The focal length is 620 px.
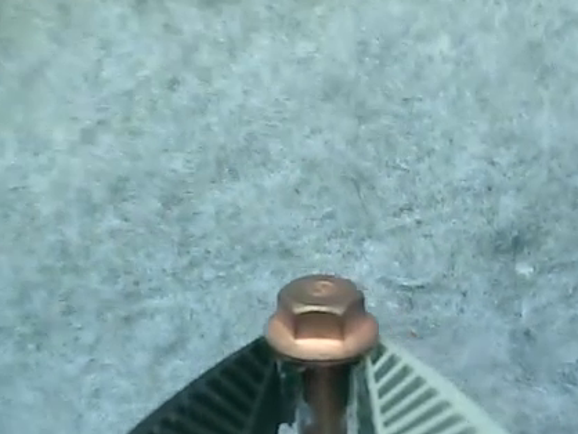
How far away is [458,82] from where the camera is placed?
0.603 feet

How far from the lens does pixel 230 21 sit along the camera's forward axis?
198 millimetres

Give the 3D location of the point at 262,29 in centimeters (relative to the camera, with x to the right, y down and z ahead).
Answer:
(-0.8, -5.8, 19.6)

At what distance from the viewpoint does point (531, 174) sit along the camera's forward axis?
0.587ft

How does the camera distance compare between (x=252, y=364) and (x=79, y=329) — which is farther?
(x=79, y=329)

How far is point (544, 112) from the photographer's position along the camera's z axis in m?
0.178

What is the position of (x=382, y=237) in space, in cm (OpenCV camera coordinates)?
(2.9, 0.6, 18.9)

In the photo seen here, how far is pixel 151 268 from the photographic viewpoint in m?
0.204

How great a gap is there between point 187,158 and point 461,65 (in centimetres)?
8.9

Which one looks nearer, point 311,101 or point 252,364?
point 252,364

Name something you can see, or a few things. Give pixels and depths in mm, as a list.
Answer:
- copper bolt [320,371]: 109 mm

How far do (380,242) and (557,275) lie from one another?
0.053 m

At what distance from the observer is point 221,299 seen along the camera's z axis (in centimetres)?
20.0

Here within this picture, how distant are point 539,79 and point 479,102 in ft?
0.060

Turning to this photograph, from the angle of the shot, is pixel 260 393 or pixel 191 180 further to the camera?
pixel 191 180

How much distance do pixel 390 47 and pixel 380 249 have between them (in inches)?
2.39

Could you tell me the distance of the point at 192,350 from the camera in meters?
0.201

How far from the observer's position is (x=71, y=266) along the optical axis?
210 mm
